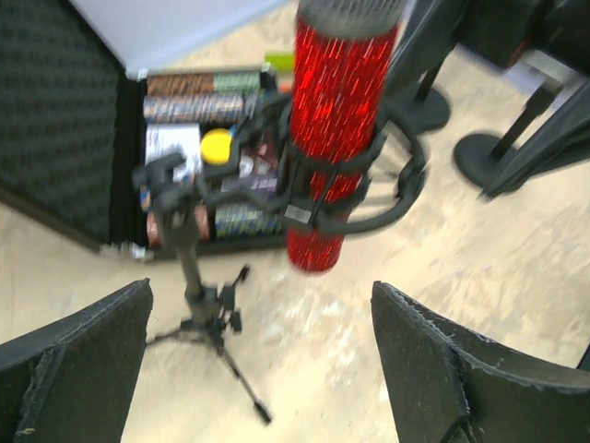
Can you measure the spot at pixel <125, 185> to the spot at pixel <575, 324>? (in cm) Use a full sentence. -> The distance of the spot at pixel <125, 185> from the spot at pixel <575, 324> is about 56.9cm.
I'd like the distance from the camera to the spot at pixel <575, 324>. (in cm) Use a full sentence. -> Along the camera's viewing axis, the spot at pixel <575, 324> is 48.3cm out.
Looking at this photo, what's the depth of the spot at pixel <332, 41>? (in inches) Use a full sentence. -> In camera coordinates, the spot at pixel <332, 41> has a depth of 5.5in.
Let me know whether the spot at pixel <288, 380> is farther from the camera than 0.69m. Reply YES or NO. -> NO
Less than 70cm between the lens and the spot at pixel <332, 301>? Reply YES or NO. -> YES
